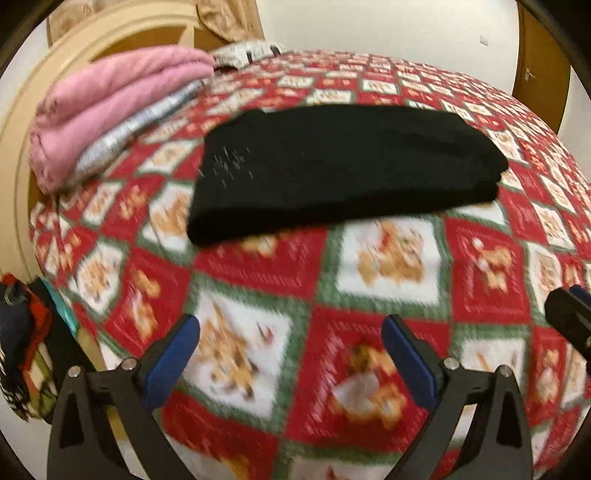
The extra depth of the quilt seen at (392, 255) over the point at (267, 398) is 2.7 centimeters.
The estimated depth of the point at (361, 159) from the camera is 16.7 centimeters.
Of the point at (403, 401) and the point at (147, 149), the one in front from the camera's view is the point at (403, 401).
